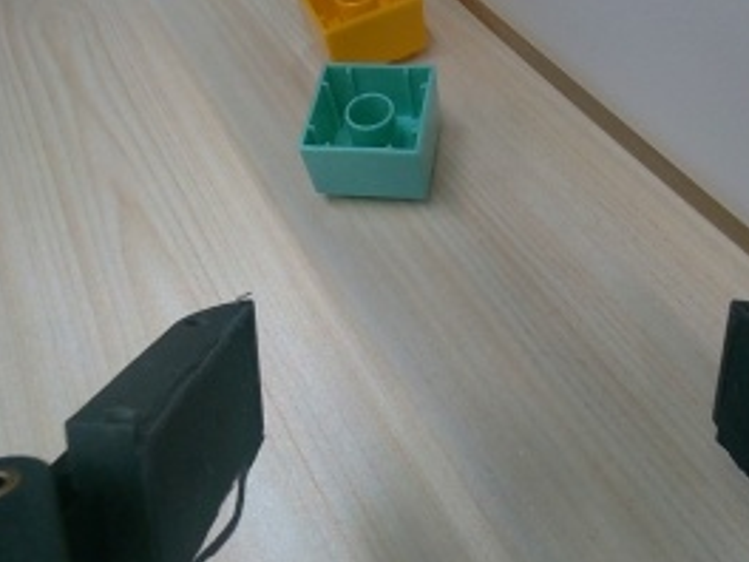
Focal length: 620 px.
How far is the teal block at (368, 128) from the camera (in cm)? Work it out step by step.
Real span ≈ 3.6 cm
Edges: (366, 197), (371, 66)
Span in the image = √((371 - 366)² + (197 - 66)²) = 131 px
Distance from the camera = focal length · real span / span in the image = 620 · 3.6 / 131 = 17.0 cm
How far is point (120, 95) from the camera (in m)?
0.207
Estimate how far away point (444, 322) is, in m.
0.154
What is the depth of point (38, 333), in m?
0.163
